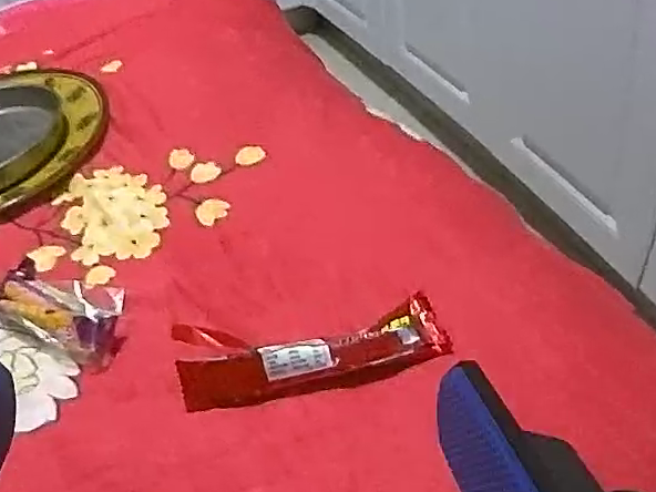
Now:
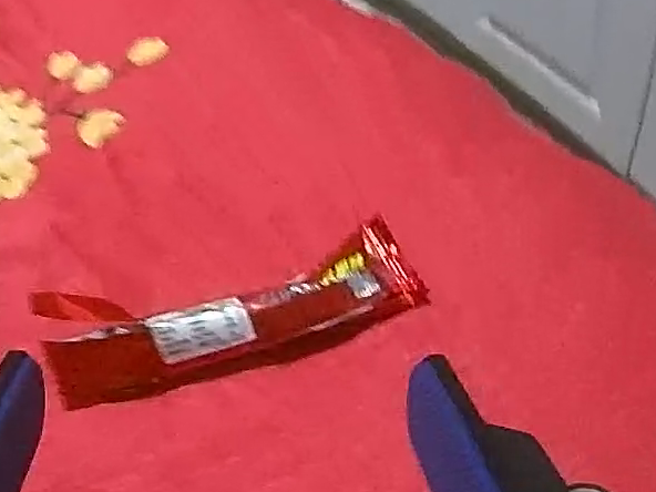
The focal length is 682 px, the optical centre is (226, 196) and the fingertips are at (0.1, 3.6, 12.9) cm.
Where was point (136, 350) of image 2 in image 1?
[248, 369]
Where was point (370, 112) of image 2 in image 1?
[419, 218]
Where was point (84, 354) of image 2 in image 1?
[207, 370]
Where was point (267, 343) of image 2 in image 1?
[341, 371]
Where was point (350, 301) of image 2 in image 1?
[399, 346]
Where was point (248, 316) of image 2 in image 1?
[329, 351]
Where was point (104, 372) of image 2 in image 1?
[221, 384]
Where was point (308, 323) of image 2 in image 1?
[369, 358]
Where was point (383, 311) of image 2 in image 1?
[421, 356]
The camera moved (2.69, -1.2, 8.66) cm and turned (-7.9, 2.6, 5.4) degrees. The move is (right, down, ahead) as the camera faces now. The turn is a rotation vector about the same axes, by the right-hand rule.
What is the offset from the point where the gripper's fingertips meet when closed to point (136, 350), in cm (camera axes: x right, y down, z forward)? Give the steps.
Match in image 1: (248, 369)
Lens distortion: small
Corrected for the turn = (248, 369) rotated by (7.9, -2.6, -5.4) degrees = (228, 270)
Parallax in x = 228 - 136 = 92 px
Pixels from centre = 228 - 226 = 2 px
Depth = (focal length * move right - pixels from centre * move ahead) / parallax = (682 * 2.69 - 2 * 8.66) / 92 = (1834.58 - 17.32) / 92 = 1817.26 / 92 = 19.8 cm
Right of the camera = (x - centre x) * depth / focal length = (136 - 226) * 19.8 / 682 = -2.6 cm
Down from the camera = (y - centre y) * depth / focal length = (350 - 196) * 19.8 / 682 = 4.5 cm
From the fingertips = (right, down, depth) - fingertips = (-2.6, 4.5, 19.8) - (0.1, 3.6, 12.9) = (-2.7, 0.9, 6.9) cm
Is that point where the fingertips would close? no
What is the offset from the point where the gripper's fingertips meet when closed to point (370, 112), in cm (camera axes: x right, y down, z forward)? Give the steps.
Match in image 1: (419, 218)
Lens distortion: too large to triangulate
Depth by eye ≈ 24.9 cm
Right of the camera = (x - centre x) * depth / focal length = (370 - 226) * 24.9 / 682 = 5.3 cm
Down from the camera = (y - centre y) * depth / focal length = (112 - 196) * 24.9 / 682 = -3.1 cm
From the fingertips = (right, down, depth) - fingertips = (5.3, -3.1, 24.9) - (0.1, 3.6, 12.9) = (5.2, -6.7, 12.0) cm
Is that point where the fingertips would close? no
